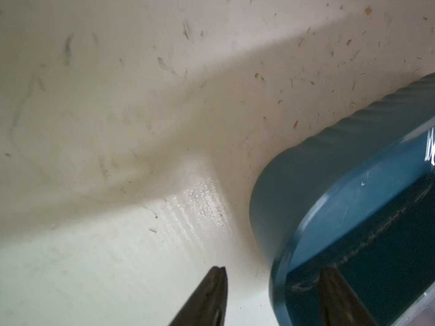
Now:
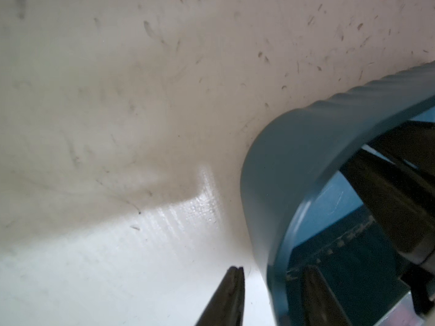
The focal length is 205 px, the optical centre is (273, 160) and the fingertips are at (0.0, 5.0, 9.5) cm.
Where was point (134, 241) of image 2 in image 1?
[152, 242]
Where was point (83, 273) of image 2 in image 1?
[110, 271]
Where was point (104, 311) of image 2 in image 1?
[127, 306]
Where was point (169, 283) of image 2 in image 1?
[183, 282]
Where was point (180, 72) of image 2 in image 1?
[188, 95]
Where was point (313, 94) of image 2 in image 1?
[308, 105]
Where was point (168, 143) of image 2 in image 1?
[179, 155]
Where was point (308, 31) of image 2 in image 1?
[299, 52]
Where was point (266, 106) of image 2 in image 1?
[265, 119]
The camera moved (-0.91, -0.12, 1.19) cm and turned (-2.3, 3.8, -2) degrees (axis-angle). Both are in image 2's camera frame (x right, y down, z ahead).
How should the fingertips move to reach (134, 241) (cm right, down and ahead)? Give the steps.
Match in image 1: (152, 242)
Lens distortion: small
Without the rotation = (152, 242) rotated by (2.3, -3.8, 2) degrees = (132, 231)
Parallax in y = 231 − 241 = -10 px
Pixels from centre = 231 − 160 = 71 px
Depth = (focal length × move down − pixels from centre × move ahead) ÷ parallax = (205 × (-0.12) − 71 × 1.19) ÷ (-10) = (-24.6 − 84.49) ÷ (-10) = -109.09 ÷ (-10) = 10.9 cm
Right of the camera ≈ -7.4 cm
Down from the camera ≈ 4.0 cm
From the fingertips = (right, down, depth) − fingertips = (-7.4, 4.0, 10.9) − (0.0, 5.0, 9.5) = (-7.4, -1.0, 1.4) cm
Between the fingers? no
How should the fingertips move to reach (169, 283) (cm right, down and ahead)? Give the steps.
Match in image 1: (183, 282)
Lens distortion: small
Without the rotation = (183, 282) rotated by (2.3, -3.8, 2) degrees = (164, 271)
Parallax in y = 271 − 283 = -12 px
Pixels from centre = 271 − 160 = 111 px
Depth = (focal length × move down − pixels from centre × move ahead) ÷ parallax = (205 × (-0.12) − 111 × 1.19) ÷ (-12) = (-24.6 − 132.09) ÷ (-12) = -156.69 ÷ (-12) = 13.1 cm
Right of the camera ≈ -6.6 cm
Down from the camera ≈ 7.3 cm
From the fingertips = (right, down, depth) − fingertips = (-6.6, 7.3, 13.1) − (0.0, 5.0, 9.5) = (-6.6, 2.3, 3.6) cm
Between the fingers? no
